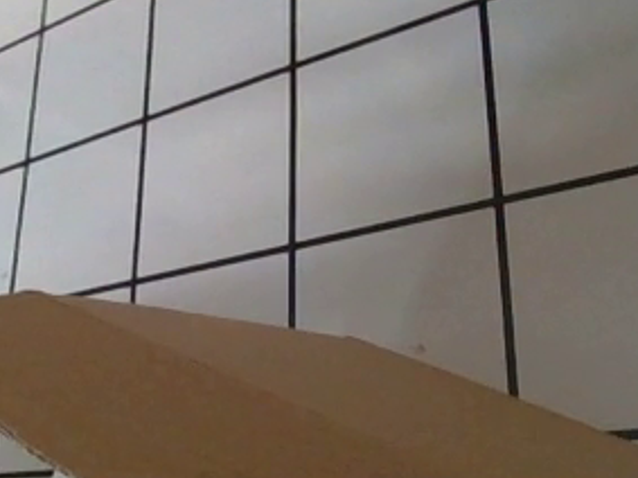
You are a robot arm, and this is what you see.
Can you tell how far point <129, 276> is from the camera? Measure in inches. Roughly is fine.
19 inches
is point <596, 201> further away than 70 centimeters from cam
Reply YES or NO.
NO
